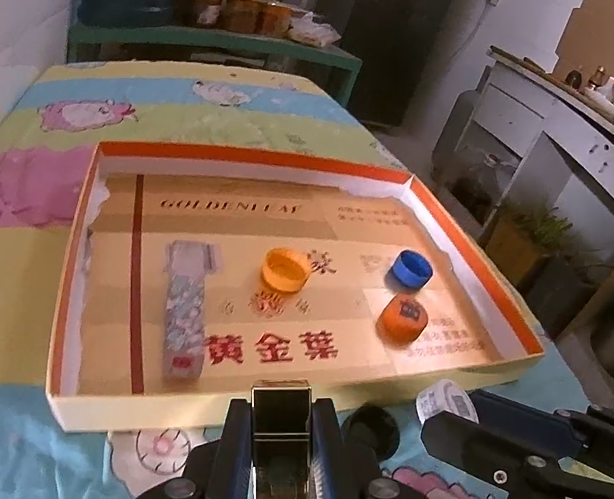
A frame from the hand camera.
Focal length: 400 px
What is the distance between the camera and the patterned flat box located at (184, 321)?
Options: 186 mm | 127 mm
186 mm
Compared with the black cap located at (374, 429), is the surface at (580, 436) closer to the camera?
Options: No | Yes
Yes
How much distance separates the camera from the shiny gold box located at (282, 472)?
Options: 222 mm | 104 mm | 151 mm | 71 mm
104 mm
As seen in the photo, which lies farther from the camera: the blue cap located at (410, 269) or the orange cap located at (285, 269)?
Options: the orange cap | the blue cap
the blue cap
